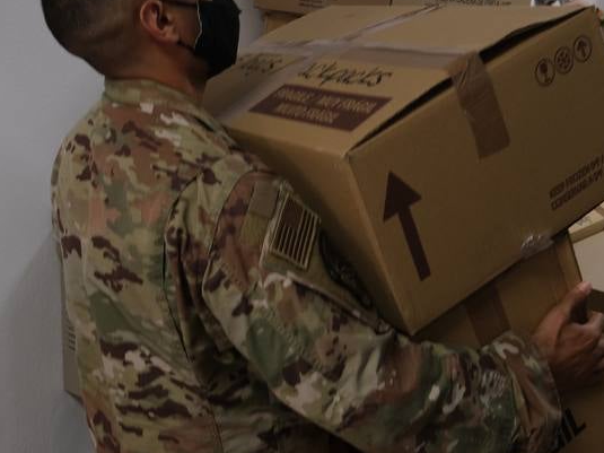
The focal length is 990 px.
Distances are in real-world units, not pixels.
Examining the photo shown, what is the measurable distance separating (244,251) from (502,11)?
50 cm

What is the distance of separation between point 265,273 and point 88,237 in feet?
0.76

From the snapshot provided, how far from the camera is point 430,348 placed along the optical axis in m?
1.10

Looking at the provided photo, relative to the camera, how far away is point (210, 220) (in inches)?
40.3

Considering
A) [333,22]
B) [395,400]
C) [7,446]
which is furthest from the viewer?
[7,446]

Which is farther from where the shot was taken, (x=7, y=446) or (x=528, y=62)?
(x=7, y=446)

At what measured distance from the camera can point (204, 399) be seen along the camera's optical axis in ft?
3.66

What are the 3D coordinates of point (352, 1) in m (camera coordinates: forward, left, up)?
(2.08, -0.11, 0.48)

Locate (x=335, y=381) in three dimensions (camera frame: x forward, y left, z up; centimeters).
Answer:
(103, -3, -16)

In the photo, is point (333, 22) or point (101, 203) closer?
point (101, 203)

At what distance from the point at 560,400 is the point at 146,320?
535mm

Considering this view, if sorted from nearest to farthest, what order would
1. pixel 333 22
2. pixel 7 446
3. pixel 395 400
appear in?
pixel 395 400 → pixel 333 22 → pixel 7 446

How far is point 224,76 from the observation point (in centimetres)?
139

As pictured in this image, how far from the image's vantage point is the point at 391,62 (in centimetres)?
115

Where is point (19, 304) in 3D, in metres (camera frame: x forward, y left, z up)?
(1.93, 0.55, -0.15)

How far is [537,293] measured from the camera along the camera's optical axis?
128 cm

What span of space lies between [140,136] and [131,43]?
126 millimetres

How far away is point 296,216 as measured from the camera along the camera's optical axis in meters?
1.03

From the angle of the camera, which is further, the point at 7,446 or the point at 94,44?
the point at 7,446

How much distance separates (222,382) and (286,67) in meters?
0.42

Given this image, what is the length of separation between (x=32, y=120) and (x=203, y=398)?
96 centimetres

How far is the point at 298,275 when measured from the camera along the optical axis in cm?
102

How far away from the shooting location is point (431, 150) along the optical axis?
1.08 metres
